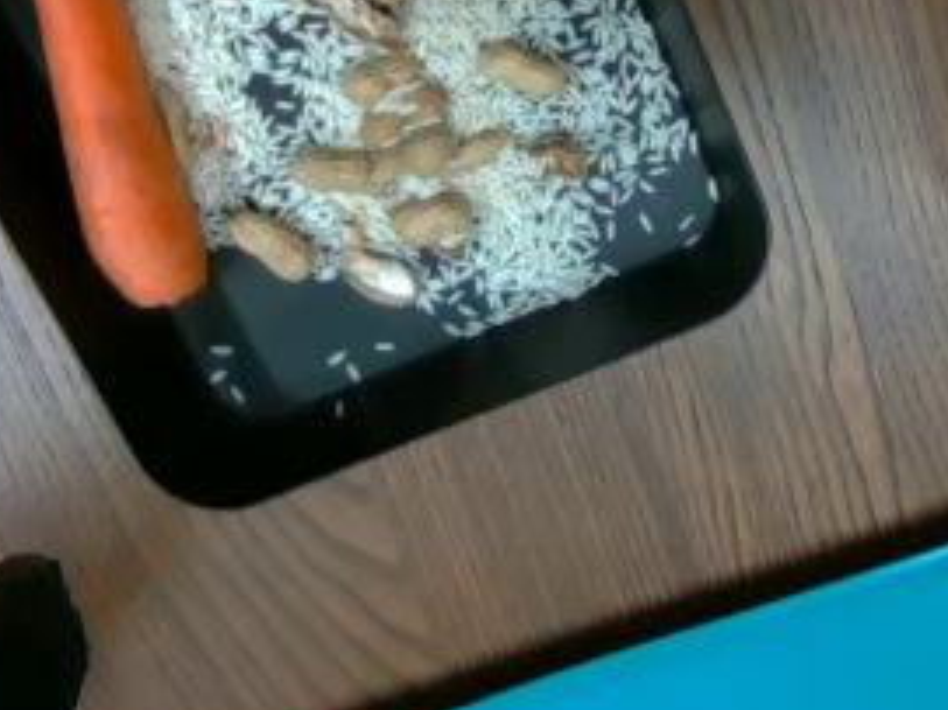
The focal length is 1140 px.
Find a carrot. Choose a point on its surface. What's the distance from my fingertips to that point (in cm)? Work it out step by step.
Where the fingertips would meet: pixel (613, 622), depth ≈ 9.5 cm
Carrot: pixel (134, 197), depth ≈ 30.8 cm
Ahead = object depth - fingertip depth = 30.8 - 9.5 = 21.3 cm
Right of the fingertips ≈ -13.3 cm
Down from the fingertips ≈ -4.0 cm
Distance = √(ahead² + right² + down²) = √(21.3² + (-13.3)² + (-4.0)²) = 25.4 cm
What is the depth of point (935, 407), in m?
0.360
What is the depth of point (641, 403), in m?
0.356
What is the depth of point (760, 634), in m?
0.376
